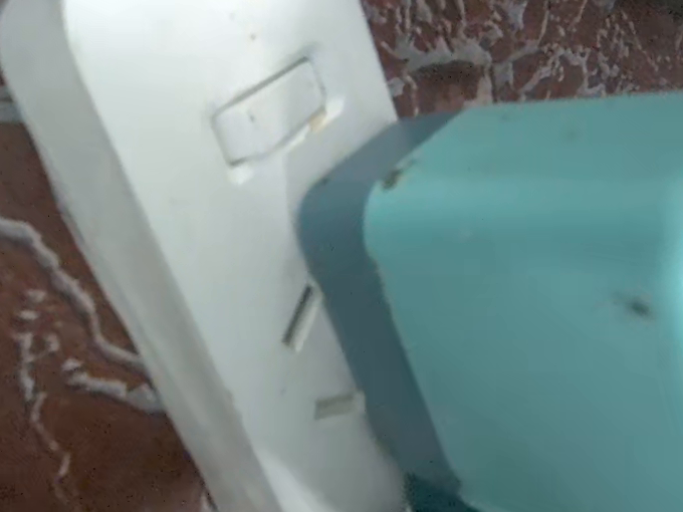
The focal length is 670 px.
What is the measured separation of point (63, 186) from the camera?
0.277 ft

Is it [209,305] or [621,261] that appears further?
[209,305]

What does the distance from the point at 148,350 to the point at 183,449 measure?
0.77 inches

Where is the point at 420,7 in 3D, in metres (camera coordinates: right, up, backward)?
(0.015, 0.047, -0.132)

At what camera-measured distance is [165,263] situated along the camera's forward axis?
76mm

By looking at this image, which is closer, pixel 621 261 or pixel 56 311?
pixel 621 261

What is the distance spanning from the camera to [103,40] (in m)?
0.066

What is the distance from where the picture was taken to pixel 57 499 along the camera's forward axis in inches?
3.71

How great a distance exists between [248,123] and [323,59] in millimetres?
14

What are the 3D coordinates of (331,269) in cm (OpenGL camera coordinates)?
(-0.2, -0.1, -8.3)

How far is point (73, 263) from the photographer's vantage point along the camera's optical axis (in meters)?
0.091

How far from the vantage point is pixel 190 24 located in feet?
0.235

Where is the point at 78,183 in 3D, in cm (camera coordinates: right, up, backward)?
(-3.3, 0.8, -8.0)

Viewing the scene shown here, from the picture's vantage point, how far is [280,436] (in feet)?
0.291

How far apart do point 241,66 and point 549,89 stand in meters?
0.109

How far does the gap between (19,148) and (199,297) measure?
0.105 ft

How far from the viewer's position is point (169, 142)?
0.073 metres

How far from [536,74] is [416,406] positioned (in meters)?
0.100

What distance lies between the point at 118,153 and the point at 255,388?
3.3 centimetres

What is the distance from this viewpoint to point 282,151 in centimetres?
8.2
